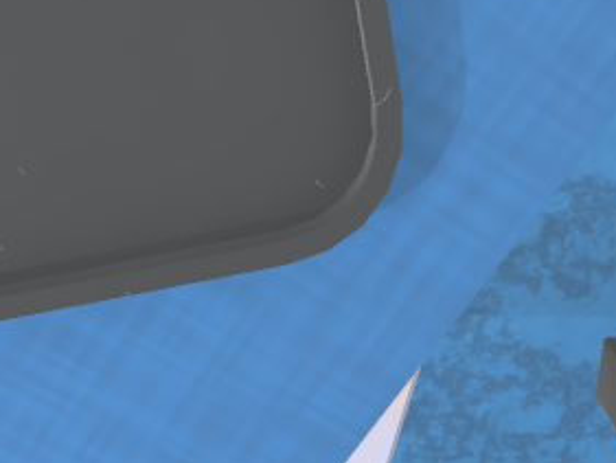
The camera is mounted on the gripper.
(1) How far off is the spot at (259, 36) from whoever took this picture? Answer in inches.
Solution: The spot at (259, 36) sits about 9.7 in away.
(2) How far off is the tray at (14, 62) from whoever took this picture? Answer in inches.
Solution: The tray at (14, 62) sits about 9.7 in away.
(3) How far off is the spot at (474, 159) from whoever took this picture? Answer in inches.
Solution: The spot at (474, 159) sits about 10.5 in away.
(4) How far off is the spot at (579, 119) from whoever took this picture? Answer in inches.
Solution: The spot at (579, 119) sits about 10.4 in away.
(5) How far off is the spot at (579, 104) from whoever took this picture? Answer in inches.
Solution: The spot at (579, 104) sits about 10.3 in away.
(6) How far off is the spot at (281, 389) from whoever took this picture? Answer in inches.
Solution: The spot at (281, 389) sits about 11.4 in away.
